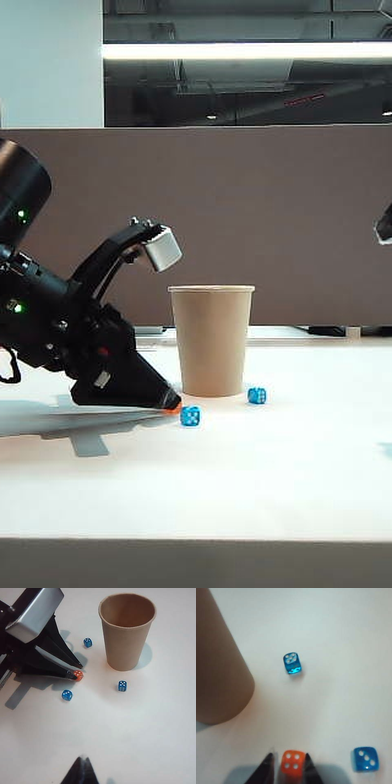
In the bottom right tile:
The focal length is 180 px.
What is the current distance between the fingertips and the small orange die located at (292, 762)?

Roughly 0.6 cm.

